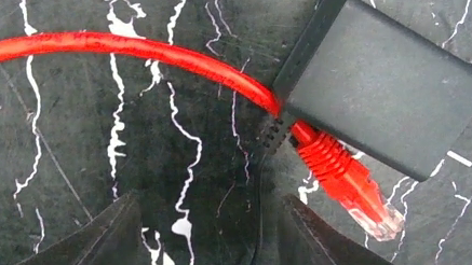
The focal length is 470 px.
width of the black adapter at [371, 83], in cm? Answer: approx. 3.4 cm
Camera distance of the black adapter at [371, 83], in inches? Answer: approx. 4.9 in
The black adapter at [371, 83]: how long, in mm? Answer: approx. 52 mm
